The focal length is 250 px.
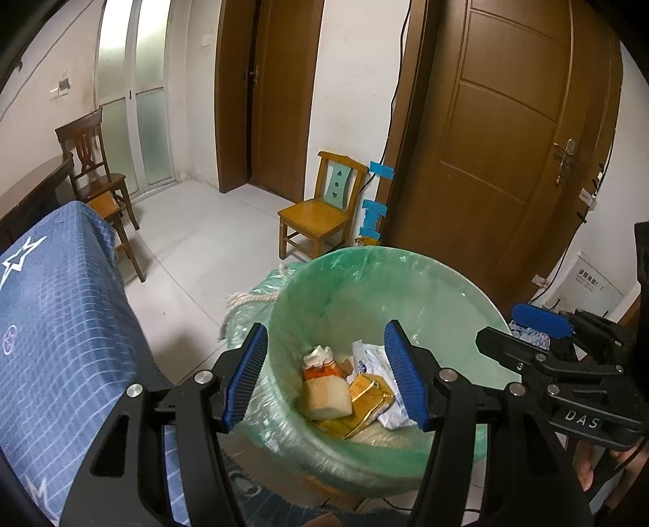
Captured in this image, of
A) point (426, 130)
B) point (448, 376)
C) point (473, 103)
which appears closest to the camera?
point (448, 376)

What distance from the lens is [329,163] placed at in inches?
52.87

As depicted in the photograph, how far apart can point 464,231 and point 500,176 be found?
37.6 centimetres

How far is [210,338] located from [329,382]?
985 millimetres

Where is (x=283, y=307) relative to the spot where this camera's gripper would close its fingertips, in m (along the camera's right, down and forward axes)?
(-0.037, -0.002, 0.080)

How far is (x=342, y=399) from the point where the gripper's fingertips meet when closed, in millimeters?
129

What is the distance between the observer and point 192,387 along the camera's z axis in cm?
6.7

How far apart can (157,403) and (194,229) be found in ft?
6.112

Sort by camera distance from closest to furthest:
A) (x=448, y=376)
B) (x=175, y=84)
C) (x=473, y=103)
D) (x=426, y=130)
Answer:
1. (x=448, y=376)
2. (x=473, y=103)
3. (x=426, y=130)
4. (x=175, y=84)

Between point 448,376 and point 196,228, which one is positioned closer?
point 448,376

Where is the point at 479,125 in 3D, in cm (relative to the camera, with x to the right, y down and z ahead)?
(70.7, -66.5, 85.2)

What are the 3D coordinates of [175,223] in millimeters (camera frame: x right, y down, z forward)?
(-1194, -354, 1684)

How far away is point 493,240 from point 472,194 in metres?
0.270

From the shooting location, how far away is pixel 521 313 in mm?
189

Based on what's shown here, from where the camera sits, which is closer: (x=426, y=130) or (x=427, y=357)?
(x=427, y=357)

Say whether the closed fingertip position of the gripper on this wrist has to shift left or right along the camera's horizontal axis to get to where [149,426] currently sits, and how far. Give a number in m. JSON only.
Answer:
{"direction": "left", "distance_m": 0.056}

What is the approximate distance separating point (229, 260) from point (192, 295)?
0.335 meters

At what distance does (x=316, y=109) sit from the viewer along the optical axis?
1.287 m

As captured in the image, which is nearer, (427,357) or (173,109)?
(427,357)

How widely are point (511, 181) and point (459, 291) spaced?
3.445 feet

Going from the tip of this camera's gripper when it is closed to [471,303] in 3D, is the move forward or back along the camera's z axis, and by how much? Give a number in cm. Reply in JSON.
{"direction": "forward", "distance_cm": 12.2}

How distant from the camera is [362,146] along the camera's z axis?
1.246 m

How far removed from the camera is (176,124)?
1921mm

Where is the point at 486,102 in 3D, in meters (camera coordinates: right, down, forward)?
(0.727, -0.753, 0.764)

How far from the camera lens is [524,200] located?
34.64 inches

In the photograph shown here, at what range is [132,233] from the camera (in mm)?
1537

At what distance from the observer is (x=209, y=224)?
1704 millimetres
